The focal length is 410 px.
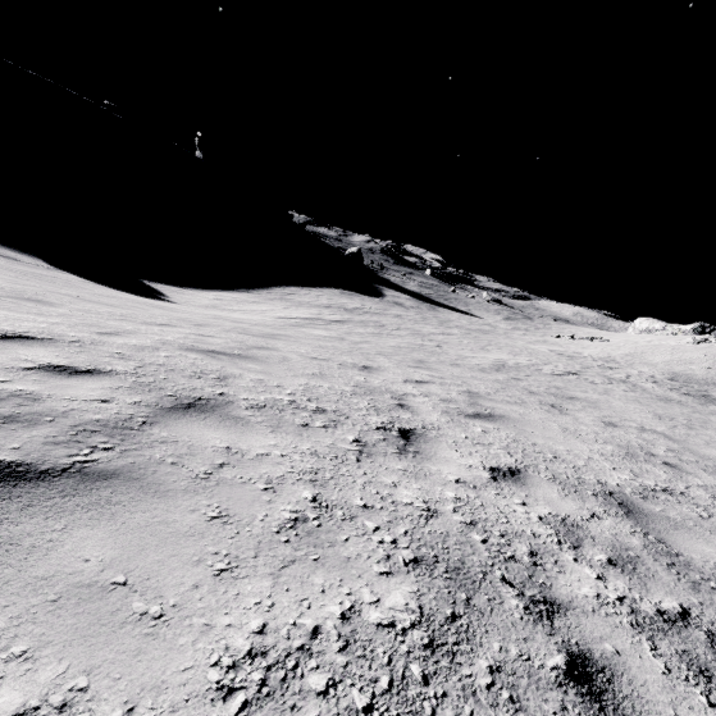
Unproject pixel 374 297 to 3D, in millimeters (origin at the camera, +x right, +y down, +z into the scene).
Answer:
(2025, -7619, 53083)

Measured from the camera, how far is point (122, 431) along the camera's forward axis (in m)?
2.65

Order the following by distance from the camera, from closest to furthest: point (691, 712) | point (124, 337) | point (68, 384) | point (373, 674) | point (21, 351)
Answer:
1. point (373, 674)
2. point (691, 712)
3. point (68, 384)
4. point (21, 351)
5. point (124, 337)

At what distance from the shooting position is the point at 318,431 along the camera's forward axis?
3.75m

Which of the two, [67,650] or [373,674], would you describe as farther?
[373,674]

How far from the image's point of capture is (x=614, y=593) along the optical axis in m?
2.44

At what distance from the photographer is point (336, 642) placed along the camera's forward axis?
1513 millimetres

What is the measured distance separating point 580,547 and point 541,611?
103 centimetres

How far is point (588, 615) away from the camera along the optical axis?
2.16m

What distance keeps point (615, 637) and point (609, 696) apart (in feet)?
1.49

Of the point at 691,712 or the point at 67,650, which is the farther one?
the point at 691,712

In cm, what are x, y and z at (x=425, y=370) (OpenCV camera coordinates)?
(163, 34, 1008)

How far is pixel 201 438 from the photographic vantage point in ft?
9.47

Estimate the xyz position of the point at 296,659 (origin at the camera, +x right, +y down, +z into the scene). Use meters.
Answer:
(-0.22, 1.05, 1.39)

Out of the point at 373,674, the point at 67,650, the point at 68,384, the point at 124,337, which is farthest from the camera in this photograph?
the point at 124,337

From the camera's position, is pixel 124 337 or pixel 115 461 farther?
pixel 124 337

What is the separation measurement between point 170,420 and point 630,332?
72.9 m

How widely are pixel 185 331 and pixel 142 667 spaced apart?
7.14 metres

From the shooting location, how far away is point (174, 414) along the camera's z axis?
319 centimetres

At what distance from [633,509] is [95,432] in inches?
182

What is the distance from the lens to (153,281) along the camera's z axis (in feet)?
89.8

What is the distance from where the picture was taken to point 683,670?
6.40ft

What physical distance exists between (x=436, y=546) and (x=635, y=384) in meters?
20.9
